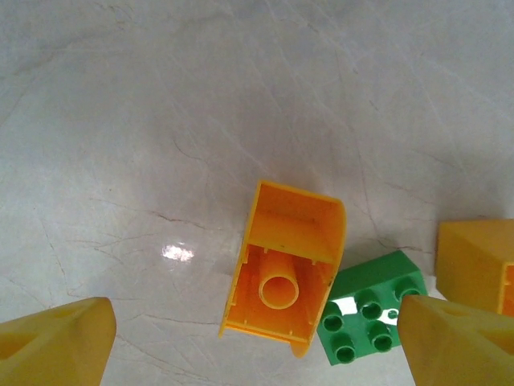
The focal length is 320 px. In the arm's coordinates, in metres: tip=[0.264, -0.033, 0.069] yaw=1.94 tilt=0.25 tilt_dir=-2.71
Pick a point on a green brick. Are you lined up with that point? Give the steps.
Green brick: pixel (369, 318)
Going straight down, the gripper lands at: (255, 277)
Offset right in the picture ~ 0.046 m
Offset up in the picture ~ -0.022 m
Picture right, in the arm's axes = (cos(yaw), sin(yaw)) = (cos(1.94), sin(1.94)) = (-0.361, 0.933)
Picture up, in the arm's axes = (-sin(yaw), cos(yaw)) = (-0.933, -0.361)
Move = offset right * picture right + offset up * picture up = 0.046 * (-0.361, 0.933) + (-0.022) * (-0.933, -0.361) = (0.004, 0.051) m
New position = tip + move = (0.264, -0.033) + (0.004, 0.051) = (0.268, 0.018) m
Length of the move = sqrt(0.004**2 + 0.051**2) = 0.051 m
Lined up (within 0.02 m)? 0.051 >= 0.02, so no
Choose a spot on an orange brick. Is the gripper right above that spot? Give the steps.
Orange brick: pixel (285, 266)
Going straight down, the gripper lands at: (255, 277)
Offset right in the picture ~ 0.011 m
Offset up in the picture ~ 0.003 m
Picture right, in the arm's axes = (cos(yaw), sin(yaw)) = (cos(1.94), sin(1.94)) = (-0.361, 0.933)
Picture up, in the arm's axes = (-sin(yaw), cos(yaw)) = (-0.933, -0.361)
Move = offset right * picture right + offset up * picture up = 0.011 * (-0.361, 0.933) + 0.003 * (-0.933, -0.361) = (-0.007, 0.009) m
New position = tip + move = (0.264, -0.033) + (-0.007, 0.009) = (0.257, -0.024) m
Length of the move = sqrt((-0.007)**2 + 0.009**2) = 0.011 m
Lined up (within 0.02 m)? 0.011 < 0.02, so yes
